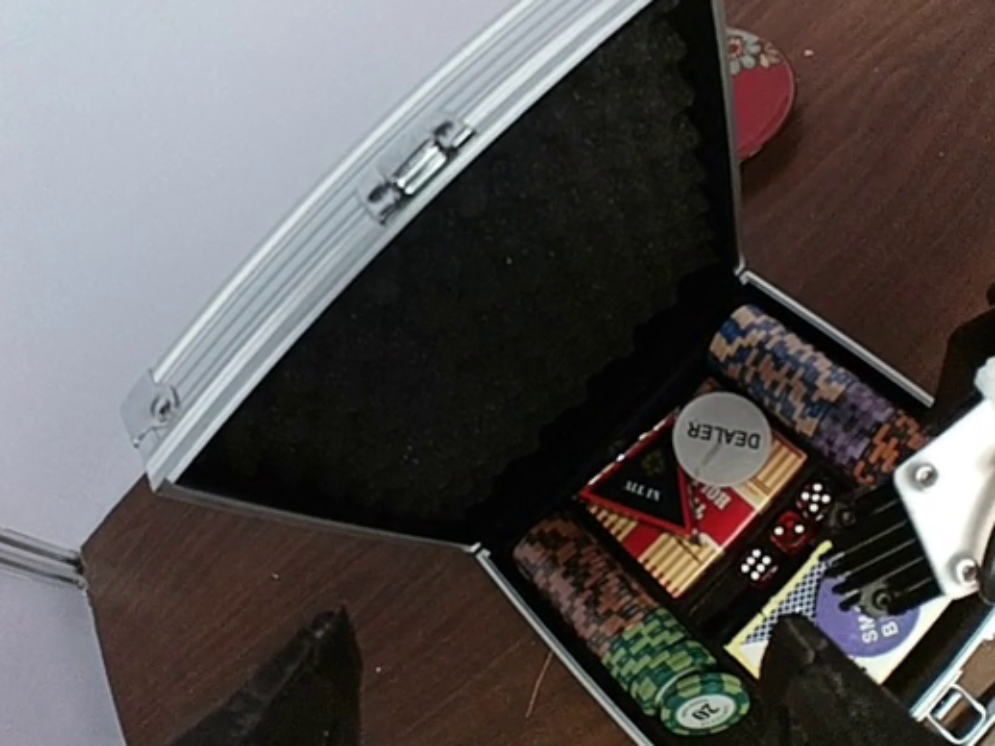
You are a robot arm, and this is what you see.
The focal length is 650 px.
**Question:** How wide must the gripper open to fit around the white dealer disc near (x=721, y=433)? Tell me briefly.
**Answer:** Maybe 0.047 m.

**Question:** how far away is the white dealer disc near (x=721, y=433) from the camera in this shot
Tell me briefly.
**Answer:** 0.295 m, roughly.

**Question:** need distance the white dealer disc near (x=721, y=433) to the silver square aluminium case near (x=456, y=114)
Tell me briefly.
**Answer:** It's about 0.207 m.

